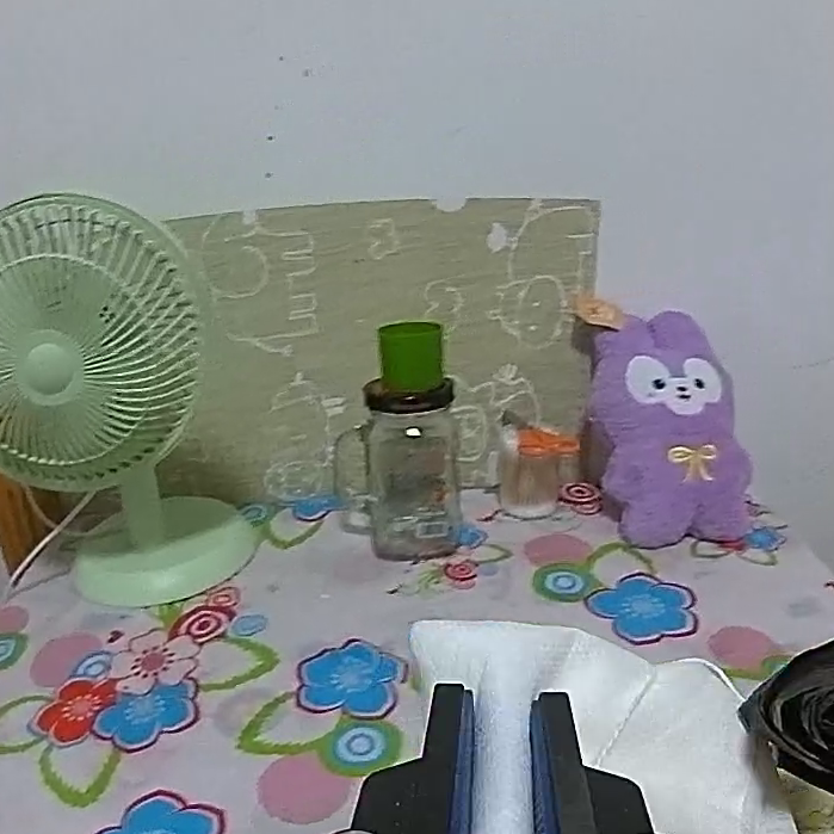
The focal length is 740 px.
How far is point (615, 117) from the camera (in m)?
0.601
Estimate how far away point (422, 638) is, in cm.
14.3
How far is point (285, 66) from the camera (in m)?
0.542
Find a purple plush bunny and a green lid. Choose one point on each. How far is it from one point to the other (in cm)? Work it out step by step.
Purple plush bunny: pixel (660, 393), depth ≈ 62.2 cm
Green lid: pixel (408, 344), depth ≈ 54.3 cm
Gap across the image ≈ 21.0 cm
Depth gap = 62.2 - 54.3 = 7.9 cm
Straight-line distance = √(gap across the image² + depth gap²) = √(21.0² + 7.9²) = 22.4 cm
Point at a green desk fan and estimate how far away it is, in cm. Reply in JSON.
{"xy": [63, 312], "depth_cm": 39.8}
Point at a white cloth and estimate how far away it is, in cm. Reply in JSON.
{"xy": [666, 727], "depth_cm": 14.0}
